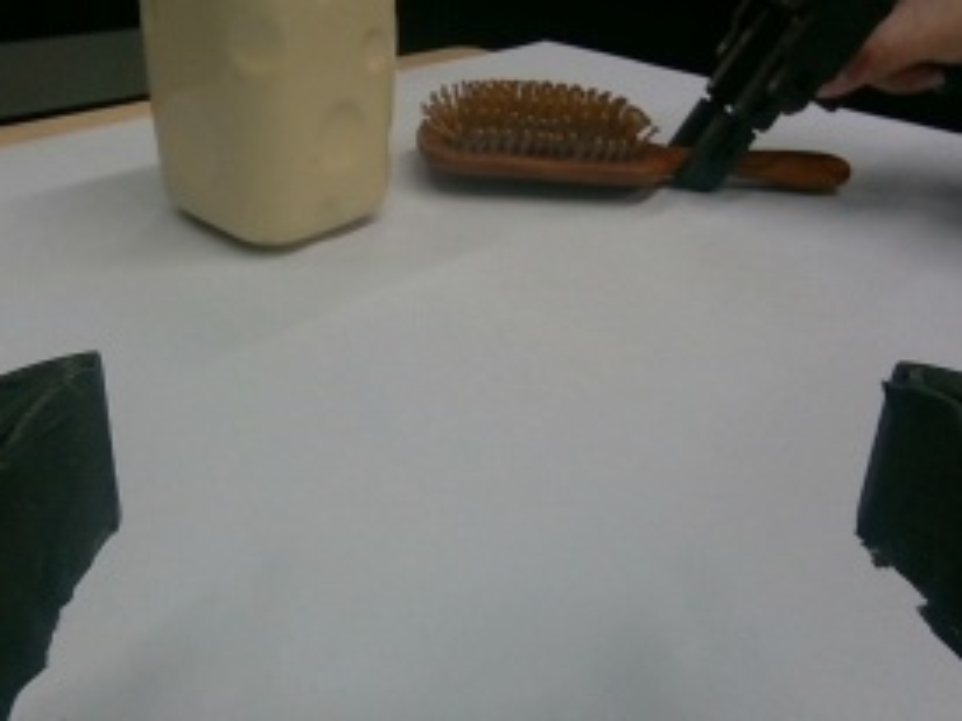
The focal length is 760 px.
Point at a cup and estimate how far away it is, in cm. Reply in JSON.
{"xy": [271, 8], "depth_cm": 26.6}
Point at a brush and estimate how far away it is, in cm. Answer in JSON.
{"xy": [543, 131], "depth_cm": 39.8}
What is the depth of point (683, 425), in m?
0.242
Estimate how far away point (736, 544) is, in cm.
20.0
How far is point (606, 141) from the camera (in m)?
0.397
